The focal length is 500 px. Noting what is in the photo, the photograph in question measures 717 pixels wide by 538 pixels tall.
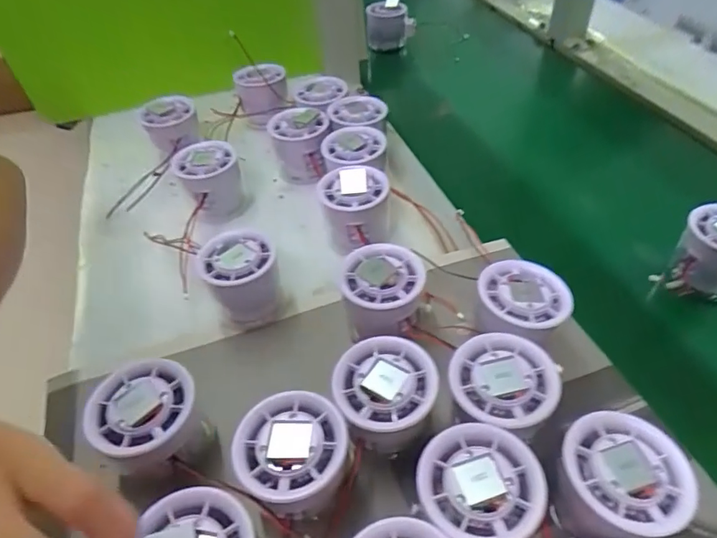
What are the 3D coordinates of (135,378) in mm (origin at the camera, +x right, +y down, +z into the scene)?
(-126, 62, 286)

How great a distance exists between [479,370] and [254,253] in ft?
0.58

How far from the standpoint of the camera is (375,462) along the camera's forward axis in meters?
0.29

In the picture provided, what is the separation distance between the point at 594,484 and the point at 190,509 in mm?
190

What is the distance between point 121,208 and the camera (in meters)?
0.47

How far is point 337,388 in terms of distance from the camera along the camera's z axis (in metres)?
0.27

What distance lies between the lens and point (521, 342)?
0.925 feet

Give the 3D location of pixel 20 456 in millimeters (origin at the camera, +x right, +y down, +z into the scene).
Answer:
(-111, 62, 167)

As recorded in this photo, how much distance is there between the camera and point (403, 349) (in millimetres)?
287

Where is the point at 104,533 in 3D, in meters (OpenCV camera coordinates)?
(-0.080, 0.084, 0.161)

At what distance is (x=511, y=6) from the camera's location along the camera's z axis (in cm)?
86.5

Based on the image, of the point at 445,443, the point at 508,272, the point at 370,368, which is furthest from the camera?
the point at 508,272

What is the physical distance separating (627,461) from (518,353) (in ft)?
0.24

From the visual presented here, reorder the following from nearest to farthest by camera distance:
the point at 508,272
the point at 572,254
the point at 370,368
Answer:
the point at 370,368 → the point at 508,272 → the point at 572,254

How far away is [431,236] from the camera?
1.392 feet

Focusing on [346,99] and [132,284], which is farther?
[346,99]

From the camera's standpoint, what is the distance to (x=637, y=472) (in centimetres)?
22.9

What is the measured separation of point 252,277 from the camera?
0.34 meters

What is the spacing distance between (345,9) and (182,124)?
0.29 meters

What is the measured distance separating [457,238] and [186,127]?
292 mm

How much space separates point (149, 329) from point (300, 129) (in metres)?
0.22

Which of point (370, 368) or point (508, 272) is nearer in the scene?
point (370, 368)

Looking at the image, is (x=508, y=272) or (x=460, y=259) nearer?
(x=508, y=272)
